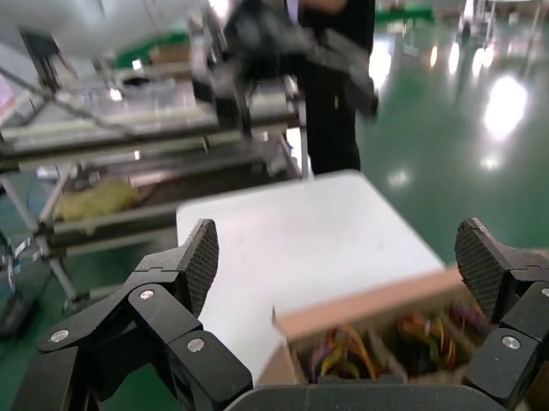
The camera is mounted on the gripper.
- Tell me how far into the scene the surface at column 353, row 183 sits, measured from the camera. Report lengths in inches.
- Depth: 39.8 inches.
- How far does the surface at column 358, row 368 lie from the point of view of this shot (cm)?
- Roughly 37.8 centimeters from the viewpoint.
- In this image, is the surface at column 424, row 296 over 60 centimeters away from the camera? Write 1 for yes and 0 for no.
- 0
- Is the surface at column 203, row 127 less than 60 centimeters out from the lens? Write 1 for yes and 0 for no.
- 0
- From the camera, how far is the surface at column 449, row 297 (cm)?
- Close to 41.9 centimeters.
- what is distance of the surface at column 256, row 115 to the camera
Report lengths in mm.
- Approximately 1259 millimeters.
